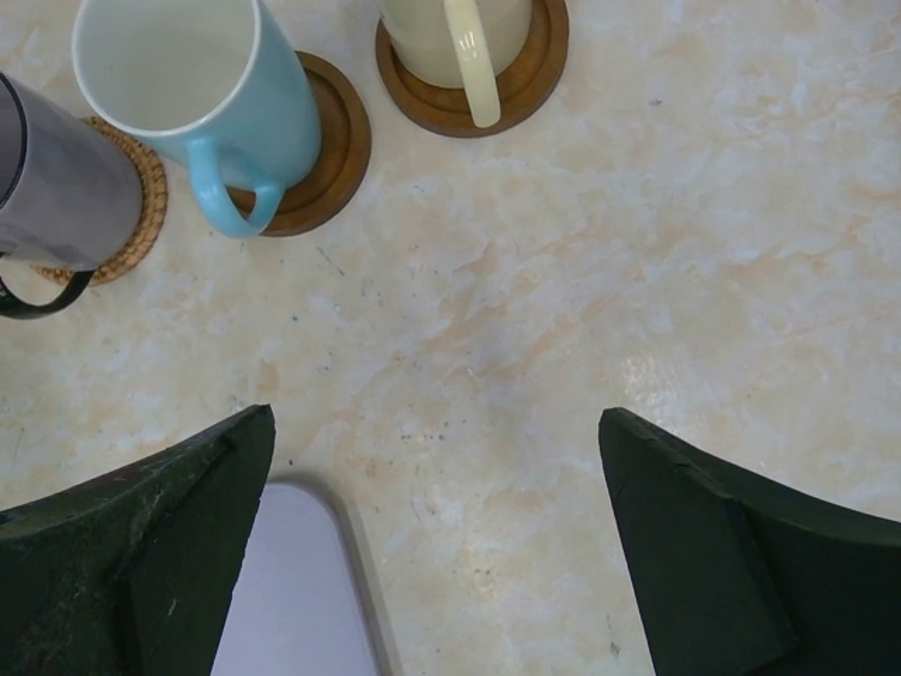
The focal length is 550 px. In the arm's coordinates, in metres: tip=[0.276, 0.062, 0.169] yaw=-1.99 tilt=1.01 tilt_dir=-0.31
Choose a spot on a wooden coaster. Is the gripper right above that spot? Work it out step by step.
Wooden coaster: pixel (324, 193)
Spot straight below the gripper: (486, 415)
Error right in the picture ≈ -0.090 m
Error up in the picture ≈ 0.124 m
Picture right, in the arm's axes = (cos(yaw), sin(yaw)) = (cos(-1.99), sin(-1.99)) = (-0.407, -0.913)
Picture up, in the arm's axes = (-sin(yaw), cos(yaw)) = (0.913, -0.407)
Move = error right × picture right + error up × picture up = -0.090 × (-0.407, -0.913) + 0.124 × (0.913, -0.407) = (0.150, 0.032) m
New position = tip + move = (0.276, 0.062) + (0.150, 0.032) = (0.426, 0.094) m
Length of the move = √(0.150² + 0.032²) = 0.153 m
Lined up (within 0.02 m)? 0.153 ≥ 0.02, so no
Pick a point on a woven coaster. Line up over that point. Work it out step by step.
Woven coaster: pixel (145, 161)
Spot straight below the gripper: (486, 415)
Error right in the picture ≈ -0.207 m
Error up in the picture ≈ 0.152 m
Picture right, in the arm's axes = (cos(yaw), sin(yaw)) = (cos(-1.99), sin(-1.99)) = (-0.407, -0.913)
Picture up, in the arm's axes = (-sin(yaw), cos(yaw)) = (0.913, -0.407)
Move = error right × picture right + error up × picture up = -0.207 × (-0.407, -0.913) + 0.152 × (0.913, -0.407) = (0.223, 0.127) m
New position = tip + move = (0.276, 0.062) + (0.223, 0.127) = (0.499, 0.189) m
Length of the move = √(0.223² + 0.127²) = 0.257 m
Lined up before moving (within 0.02 m)? 0.257 ≥ 0.02, so no
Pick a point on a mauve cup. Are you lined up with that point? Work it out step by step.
Mauve cup: pixel (71, 189)
Spot straight below the gripper: (486, 415)
Error right in the picture ≈ -0.201 m
Error up in the picture ≈ 0.110 m
Picture right, in the arm's axes = (cos(yaw), sin(yaw)) = (cos(-1.99), sin(-1.99)) = (-0.407, -0.913)
Picture up, in the arm's axes = (-sin(yaw), cos(yaw)) = (0.913, -0.407)
Move = error right × picture right + error up × picture up = -0.201 × (-0.407, -0.913) + 0.110 × (0.913, -0.407) = (0.182, 0.139) m
New position = tip + move = (0.276, 0.062) + (0.182, 0.139) = (0.458, 0.201) m
Length of the move = √(0.182² + 0.139²) = 0.229 m
Lined up (within 0.02 m)? 0.229 ≥ 0.02, so no
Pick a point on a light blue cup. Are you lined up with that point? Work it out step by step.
Light blue cup: pixel (202, 78)
Spot straight below the gripper: (486, 415)
Error right in the picture ≈ -0.141 m
Error up in the picture ≈ 0.171 m
Picture right, in the arm's axes = (cos(yaw), sin(yaw)) = (cos(-1.99), sin(-1.99)) = (-0.407, -0.913)
Picture up, in the arm's axes = (-sin(yaw), cos(yaw)) = (0.913, -0.407)
Move = error right × picture right + error up × picture up = -0.141 × (-0.407, -0.913) + 0.171 × (0.913, -0.407) = (0.214, 0.059) m
New position = tip + move = (0.276, 0.062) + (0.214, 0.059) = (0.490, 0.121) m
Length of the move = √(0.214² + 0.059²) = 0.222 m
Lined up (within 0.02 m)? 0.222 ≥ 0.02, so no
